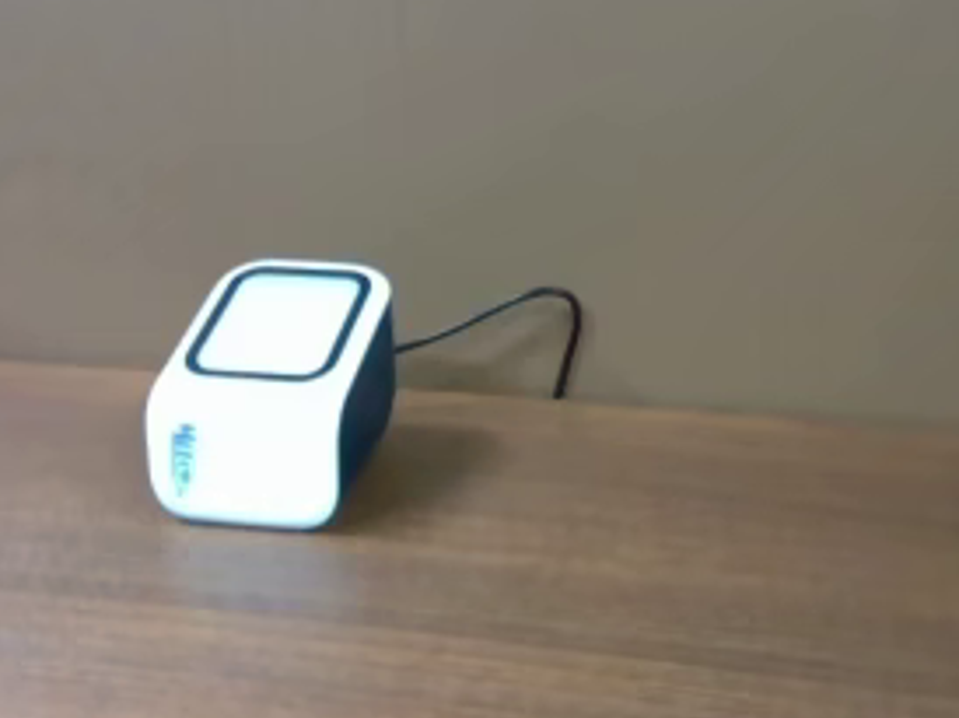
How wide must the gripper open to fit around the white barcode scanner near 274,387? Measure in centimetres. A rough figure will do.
11cm
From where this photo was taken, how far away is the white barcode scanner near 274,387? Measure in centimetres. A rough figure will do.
49cm
